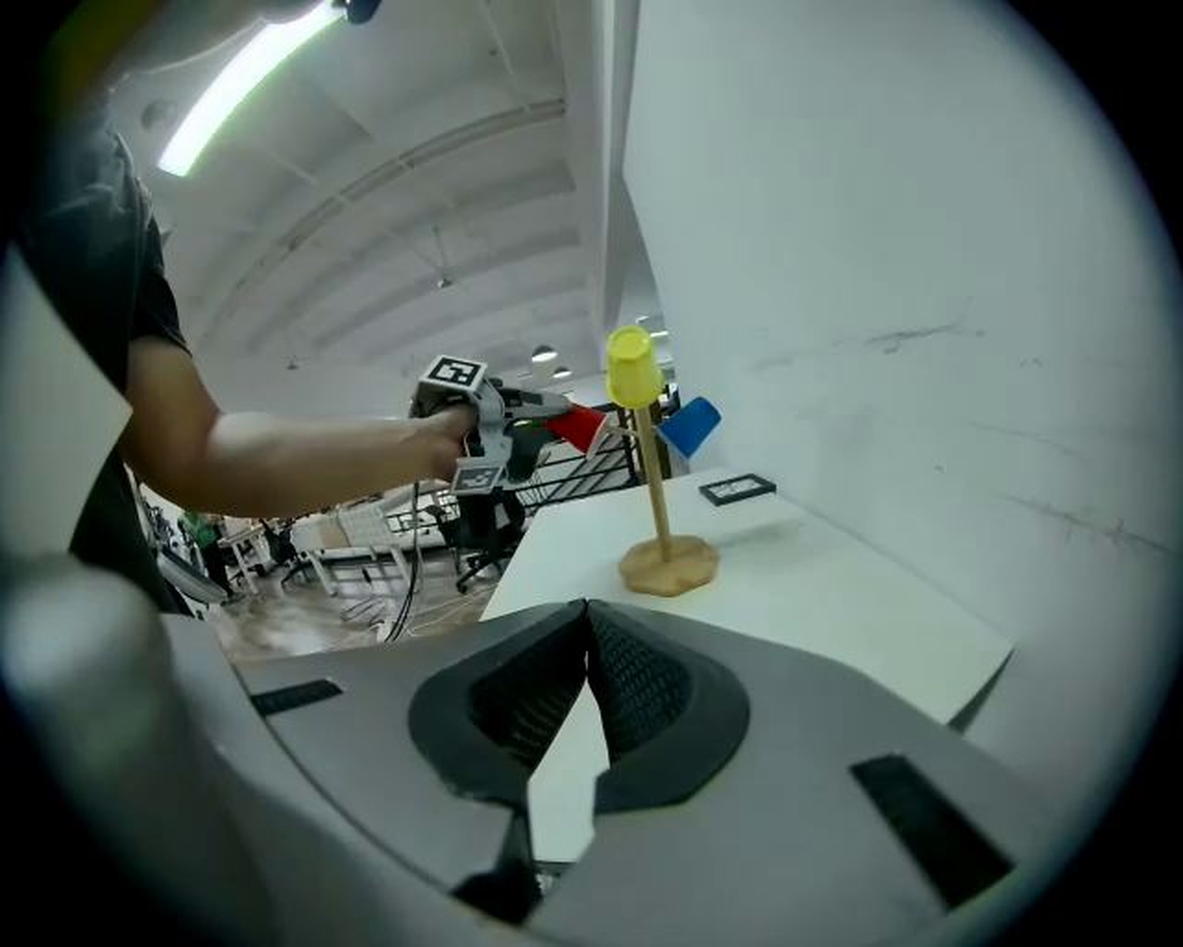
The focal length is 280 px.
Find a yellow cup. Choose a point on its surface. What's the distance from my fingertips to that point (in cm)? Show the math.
Where the fingertips would meet: pixel (573, 598), depth: about 10.7 cm
Yellow cup: pixel (634, 376), depth: about 29.3 cm
Forward = object depth - fingertip depth = 29.3 - 10.7 = 18.6 cm
Right of the fingertips: about 5.5 cm
Down from the fingertips: about -15.2 cm
Distance = sqrt(forward^2 + right^2 + down^2) = sqrt(18.6^2 + 5.5^2 + (-15.2)^2) = 24.6 cm
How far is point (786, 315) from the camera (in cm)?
39.8
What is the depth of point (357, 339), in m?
3.82
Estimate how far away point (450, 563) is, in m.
2.33
